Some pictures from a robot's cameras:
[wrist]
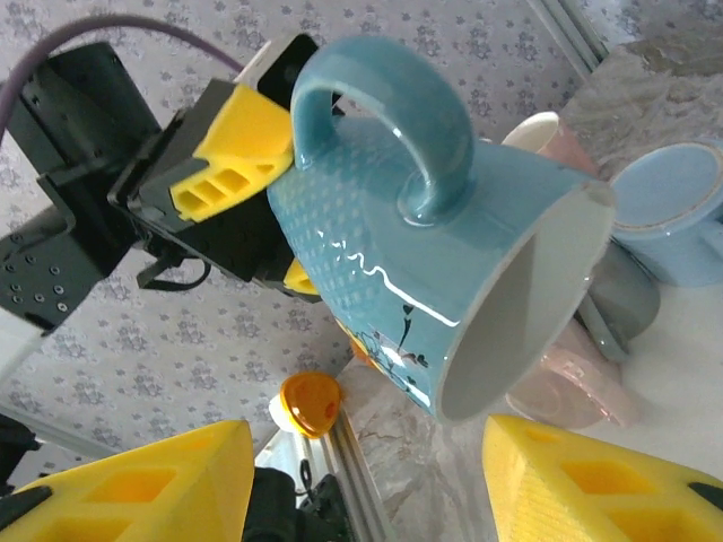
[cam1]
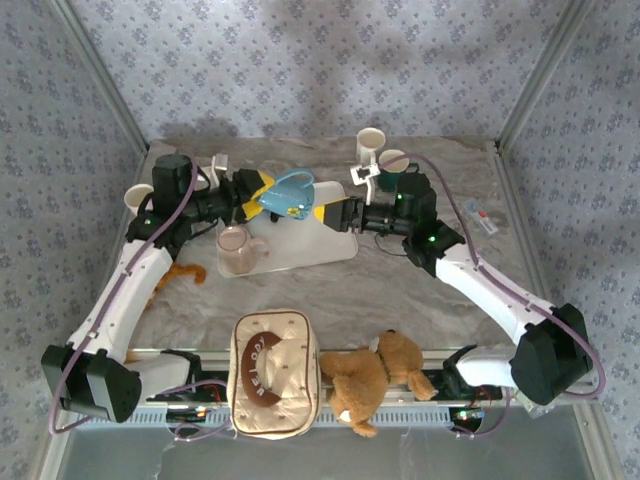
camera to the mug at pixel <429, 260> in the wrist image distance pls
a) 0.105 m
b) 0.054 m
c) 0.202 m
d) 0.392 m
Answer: a
